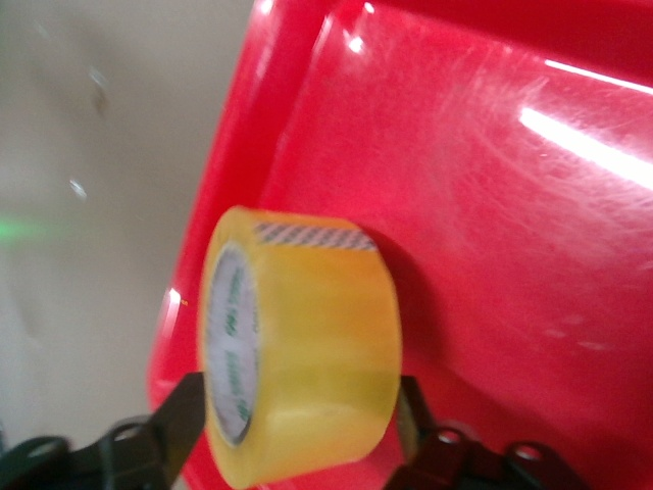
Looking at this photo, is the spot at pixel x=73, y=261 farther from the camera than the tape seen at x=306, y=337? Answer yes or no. Yes
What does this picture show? A roll of yellowish tape sits between two black gripper jaws over a shiny red tray, with a grey surface to the left.
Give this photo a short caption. Yellow tape roll and red tray
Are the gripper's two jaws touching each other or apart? Apart
